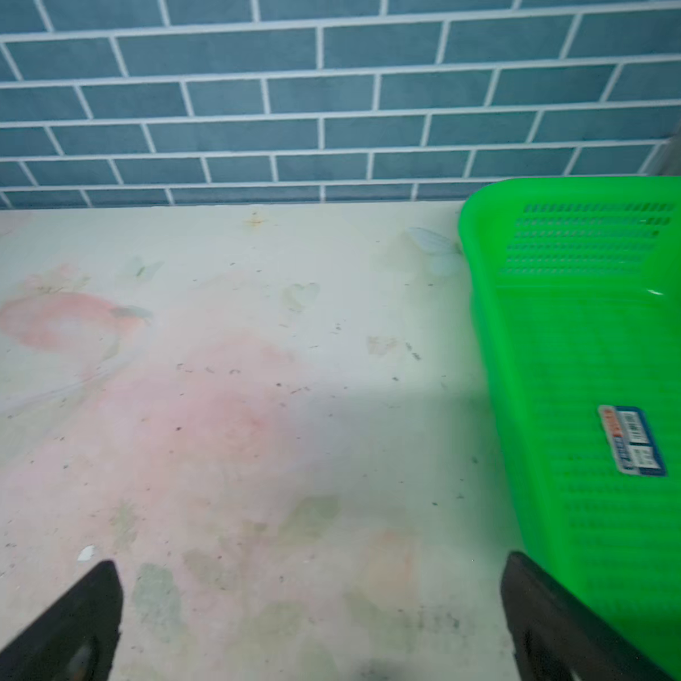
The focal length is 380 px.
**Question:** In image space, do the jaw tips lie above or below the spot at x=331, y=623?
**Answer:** Above.

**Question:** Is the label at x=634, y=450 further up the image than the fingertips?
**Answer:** Yes.

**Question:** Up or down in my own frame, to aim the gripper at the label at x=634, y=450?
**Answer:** Down.

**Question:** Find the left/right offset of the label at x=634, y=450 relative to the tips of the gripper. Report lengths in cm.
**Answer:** 26.4 cm right.

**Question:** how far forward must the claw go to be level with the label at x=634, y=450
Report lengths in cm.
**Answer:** 17.4 cm.

